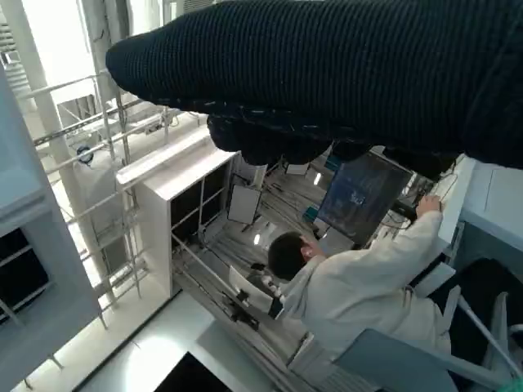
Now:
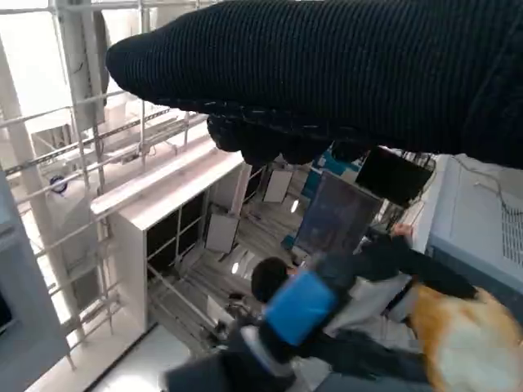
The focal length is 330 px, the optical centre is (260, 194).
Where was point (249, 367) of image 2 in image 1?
moved
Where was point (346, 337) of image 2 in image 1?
moved
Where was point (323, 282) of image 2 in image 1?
moved
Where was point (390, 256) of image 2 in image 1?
moved
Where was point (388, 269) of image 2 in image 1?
moved
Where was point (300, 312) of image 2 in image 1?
moved
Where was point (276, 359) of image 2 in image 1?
moved
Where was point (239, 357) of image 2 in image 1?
moved
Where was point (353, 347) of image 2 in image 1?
moved
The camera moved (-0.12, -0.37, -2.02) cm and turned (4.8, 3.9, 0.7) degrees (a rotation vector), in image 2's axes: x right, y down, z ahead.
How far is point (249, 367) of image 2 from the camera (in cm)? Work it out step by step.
In image 1: it moved, so can't triangulate
Depth ~ 21.9 cm
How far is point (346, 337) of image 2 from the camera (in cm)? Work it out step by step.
In image 1: it moved, so can't triangulate
Depth ~ 20.4 cm
